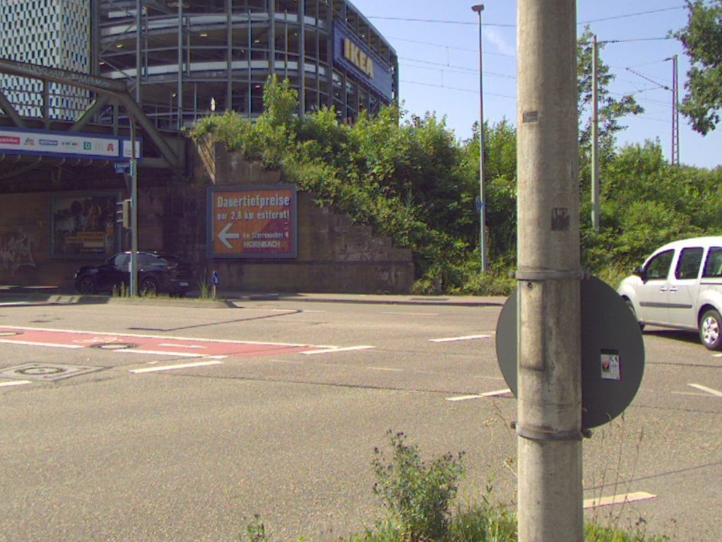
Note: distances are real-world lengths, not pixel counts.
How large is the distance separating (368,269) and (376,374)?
63.9 feet

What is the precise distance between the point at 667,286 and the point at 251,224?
61.9ft

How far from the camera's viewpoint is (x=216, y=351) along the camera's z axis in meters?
11.7

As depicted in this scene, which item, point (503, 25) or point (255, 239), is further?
point (255, 239)

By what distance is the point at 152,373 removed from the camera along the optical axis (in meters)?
9.93

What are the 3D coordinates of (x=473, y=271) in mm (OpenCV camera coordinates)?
(4042, -32, 29169)

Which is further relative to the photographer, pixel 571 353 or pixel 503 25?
pixel 571 353

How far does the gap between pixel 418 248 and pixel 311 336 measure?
15774mm

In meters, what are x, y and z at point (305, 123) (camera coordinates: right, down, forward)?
(-2.52, -6.32, 33.96)

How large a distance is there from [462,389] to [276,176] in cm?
2230

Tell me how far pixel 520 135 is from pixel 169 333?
12511mm

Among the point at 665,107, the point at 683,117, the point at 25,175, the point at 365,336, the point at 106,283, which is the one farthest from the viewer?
the point at 665,107

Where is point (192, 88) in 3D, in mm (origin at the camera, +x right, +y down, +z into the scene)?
(-17017, -17822, 75055)

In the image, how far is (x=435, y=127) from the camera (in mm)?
39261

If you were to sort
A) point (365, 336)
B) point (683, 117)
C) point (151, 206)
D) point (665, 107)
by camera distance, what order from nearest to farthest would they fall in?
point (365, 336) < point (151, 206) < point (683, 117) < point (665, 107)

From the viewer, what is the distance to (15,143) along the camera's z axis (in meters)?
27.5

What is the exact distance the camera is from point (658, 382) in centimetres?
980

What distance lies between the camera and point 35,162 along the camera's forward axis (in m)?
28.7

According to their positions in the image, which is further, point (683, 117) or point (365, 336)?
point (683, 117)

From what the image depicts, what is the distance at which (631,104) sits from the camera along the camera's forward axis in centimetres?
3758

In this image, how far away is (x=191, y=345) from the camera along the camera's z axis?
12.8 m

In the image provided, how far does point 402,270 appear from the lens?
29.0 meters

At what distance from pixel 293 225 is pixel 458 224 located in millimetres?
6645
